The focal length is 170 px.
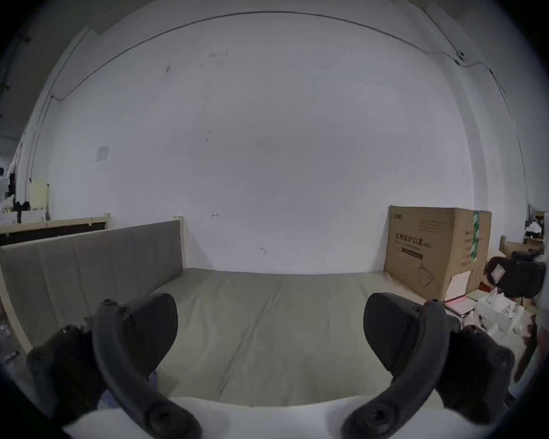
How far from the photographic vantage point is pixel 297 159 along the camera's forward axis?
110.8cm

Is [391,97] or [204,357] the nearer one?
[204,357]

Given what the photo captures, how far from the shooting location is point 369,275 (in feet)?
3.500

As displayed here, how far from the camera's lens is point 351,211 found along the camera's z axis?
1.129m

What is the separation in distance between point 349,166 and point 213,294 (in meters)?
1.162

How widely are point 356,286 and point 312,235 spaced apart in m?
0.435

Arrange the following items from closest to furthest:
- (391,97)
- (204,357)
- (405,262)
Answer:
(204,357) → (405,262) → (391,97)

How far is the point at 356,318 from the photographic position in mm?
605

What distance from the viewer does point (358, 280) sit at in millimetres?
1000

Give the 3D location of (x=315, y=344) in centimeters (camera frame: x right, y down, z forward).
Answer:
(14.0, 41.9, 48.0)

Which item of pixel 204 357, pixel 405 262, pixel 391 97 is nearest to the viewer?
pixel 204 357

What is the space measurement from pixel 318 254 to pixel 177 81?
1859 millimetres

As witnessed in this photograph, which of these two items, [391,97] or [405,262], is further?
[391,97]

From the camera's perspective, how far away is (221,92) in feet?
3.498

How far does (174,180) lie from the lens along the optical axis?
1121 mm

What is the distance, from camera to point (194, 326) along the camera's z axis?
531mm

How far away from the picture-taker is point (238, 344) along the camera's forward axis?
472 millimetres

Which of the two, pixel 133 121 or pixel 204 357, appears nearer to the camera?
pixel 204 357

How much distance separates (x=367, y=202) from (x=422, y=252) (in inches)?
20.39

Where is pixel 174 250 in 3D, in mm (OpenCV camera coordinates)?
(-653, 208, 1005)

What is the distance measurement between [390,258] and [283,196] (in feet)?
2.960

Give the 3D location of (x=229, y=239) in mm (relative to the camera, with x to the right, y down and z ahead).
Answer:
(-304, 138, 1150)

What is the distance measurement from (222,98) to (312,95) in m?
0.682
